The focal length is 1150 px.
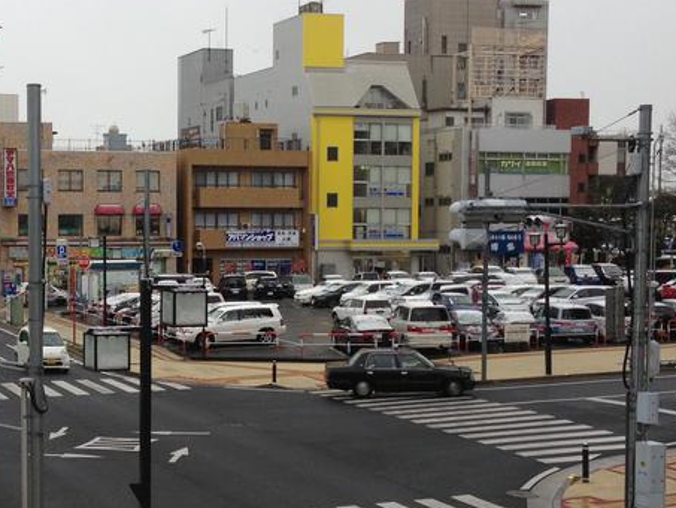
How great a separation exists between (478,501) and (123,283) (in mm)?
53619

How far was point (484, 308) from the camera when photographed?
4697cm

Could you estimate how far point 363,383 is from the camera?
4130cm

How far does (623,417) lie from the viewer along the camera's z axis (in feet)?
123

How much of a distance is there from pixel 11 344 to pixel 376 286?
2530cm

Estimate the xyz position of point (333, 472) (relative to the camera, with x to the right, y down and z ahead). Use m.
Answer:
(-0.12, 5.40, 28.52)

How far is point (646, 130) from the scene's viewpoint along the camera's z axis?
22477 mm

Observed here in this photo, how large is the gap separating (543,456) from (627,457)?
9.27 metres

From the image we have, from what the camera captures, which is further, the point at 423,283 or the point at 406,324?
the point at 423,283

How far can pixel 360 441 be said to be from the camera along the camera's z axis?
1294 inches

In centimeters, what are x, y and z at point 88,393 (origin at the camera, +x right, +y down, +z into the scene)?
(-900, 506, 4095)

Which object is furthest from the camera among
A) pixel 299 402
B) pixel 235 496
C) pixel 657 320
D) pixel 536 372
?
pixel 657 320

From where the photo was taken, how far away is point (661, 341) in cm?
5744

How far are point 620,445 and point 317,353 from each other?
2128 cm

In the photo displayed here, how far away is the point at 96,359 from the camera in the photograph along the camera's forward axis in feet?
50.9

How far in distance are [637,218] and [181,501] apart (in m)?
11.1

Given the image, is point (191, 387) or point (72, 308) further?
point (72, 308)

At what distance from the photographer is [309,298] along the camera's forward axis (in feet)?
251

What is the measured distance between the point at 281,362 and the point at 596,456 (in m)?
20.9

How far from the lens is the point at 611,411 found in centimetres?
3910

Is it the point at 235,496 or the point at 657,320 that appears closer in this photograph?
the point at 235,496

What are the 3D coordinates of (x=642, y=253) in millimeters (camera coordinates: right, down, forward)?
(5484, 20, 22143)

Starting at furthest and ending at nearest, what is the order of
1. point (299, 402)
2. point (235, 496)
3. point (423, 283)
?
1. point (423, 283)
2. point (299, 402)
3. point (235, 496)
